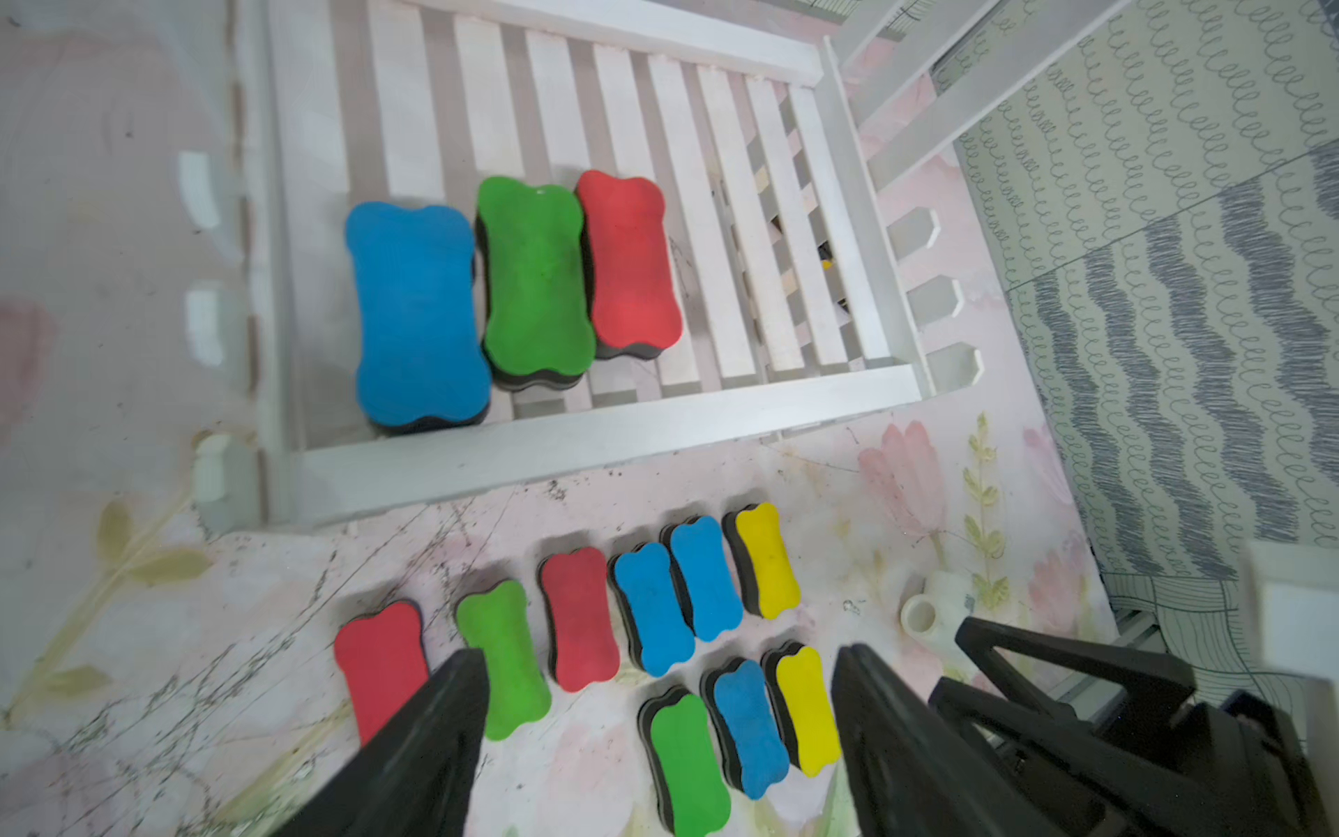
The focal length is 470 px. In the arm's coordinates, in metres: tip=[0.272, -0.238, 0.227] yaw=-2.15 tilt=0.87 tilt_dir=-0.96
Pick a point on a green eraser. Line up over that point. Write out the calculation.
Green eraser: pixel (490, 614)
Going straight down, the gripper lands at: (526, 610)
Offset right in the image ≈ -0.019 m
Offset up in the image ≈ -0.002 m
Image right, in the arm's axes = (cos(yaw), sin(yaw)) = (cos(-2.15), sin(-2.15)) = (-0.547, -0.837)
Image up, in the arm's axes = (-sin(yaw), cos(yaw)) = (0.837, -0.547)
Move = offset right × image right + offset up × image up = -0.019 × (-0.547, -0.837) + (-0.002) × (0.837, -0.547) = (0.009, 0.017) m
Goal = tip + move = (0.272, -0.238) + (0.009, 0.017) = (0.281, -0.221) m
Distance to move = √(0.009² + 0.017²) = 0.019 m
Lined up to begin with (within 0.02 m)? 0.019 < 0.02, so yes
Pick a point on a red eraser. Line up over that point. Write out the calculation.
Red eraser: pixel (379, 643)
Going straight down, the gripper lands at: (526, 610)
Offset right in the image ≈ -0.071 m
Offset up in the image ≈ -0.013 m
Image right, in the arm's axes = (cos(yaw), sin(yaw)) = (cos(-2.15), sin(-2.15)) = (-0.547, -0.837)
Image up, in the arm's axes = (-sin(yaw), cos(yaw)) = (0.837, -0.547)
Move = offset right × image right + offset up × image up = -0.071 × (-0.547, -0.837) + (-0.013) × (0.837, -0.547) = (0.028, 0.067) m
Goal = tip + move = (0.272, -0.238) + (0.028, 0.067) = (0.300, -0.171) m
Distance to move = √(0.028² + 0.067²) = 0.073 m
Lined up to begin with (within 0.02 m)? 0.073 ≥ 0.02, so no
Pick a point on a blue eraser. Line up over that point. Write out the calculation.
Blue eraser: pixel (425, 379)
Going straight down, the gripper lands at: (526, 610)
Offset right in the image ≈ -0.055 m
Offset up in the image ≈ 0.071 m
Image right, in the arm's axes = (cos(yaw), sin(yaw)) = (cos(-2.15), sin(-2.15)) = (-0.547, -0.837)
Image up, in the arm's axes = (-sin(yaw), cos(yaw)) = (0.837, -0.547)
Move = offset right × image right + offset up × image up = -0.055 × (-0.547, -0.837) + 0.071 × (0.837, -0.547) = (0.090, 0.007) m
Goal = tip + move = (0.272, -0.238) + (0.090, 0.007) = (0.362, -0.231) m
Distance to move = √(0.090² + 0.007²) = 0.090 m
Lined up to begin with (within 0.02 m)? 0.090 ≥ 0.02, so no
